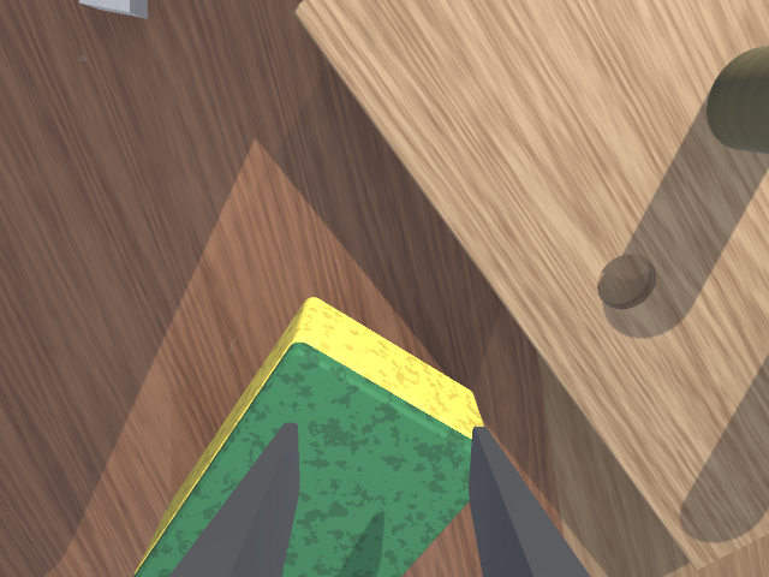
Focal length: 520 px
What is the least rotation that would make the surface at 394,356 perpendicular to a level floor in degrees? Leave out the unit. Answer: 0
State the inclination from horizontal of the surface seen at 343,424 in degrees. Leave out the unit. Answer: 0
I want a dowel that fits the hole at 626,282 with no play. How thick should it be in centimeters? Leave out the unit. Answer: 1.5
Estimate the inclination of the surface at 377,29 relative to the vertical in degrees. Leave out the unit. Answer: 90
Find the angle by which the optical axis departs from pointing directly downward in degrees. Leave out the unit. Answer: 20
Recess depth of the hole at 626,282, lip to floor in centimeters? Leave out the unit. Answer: 0.4
